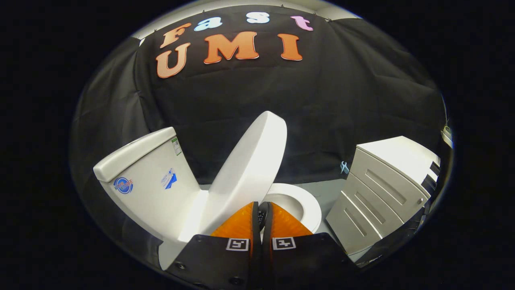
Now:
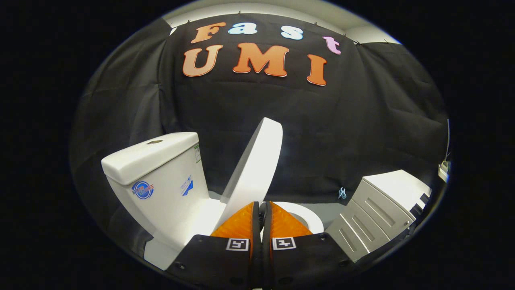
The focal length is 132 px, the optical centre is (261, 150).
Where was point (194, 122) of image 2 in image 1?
[179, 119]
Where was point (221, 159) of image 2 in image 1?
[213, 150]
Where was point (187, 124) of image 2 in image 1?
[174, 123]
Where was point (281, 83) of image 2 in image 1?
[255, 64]
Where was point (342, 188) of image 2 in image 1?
[343, 162]
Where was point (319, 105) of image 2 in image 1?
[299, 79]
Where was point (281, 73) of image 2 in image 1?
[252, 55]
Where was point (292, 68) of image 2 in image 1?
[263, 48]
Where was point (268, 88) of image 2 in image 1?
[242, 71]
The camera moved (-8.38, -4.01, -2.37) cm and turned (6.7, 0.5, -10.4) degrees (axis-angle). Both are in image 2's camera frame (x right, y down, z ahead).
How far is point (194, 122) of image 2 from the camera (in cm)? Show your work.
Match in image 1: (179, 119)
Lens distortion: too large to triangulate
Estimated depth ≈ 95.2 cm
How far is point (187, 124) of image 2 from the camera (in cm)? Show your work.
Match in image 1: (174, 123)
Lens distortion: too large to triangulate
Estimated depth ≈ 95.8 cm
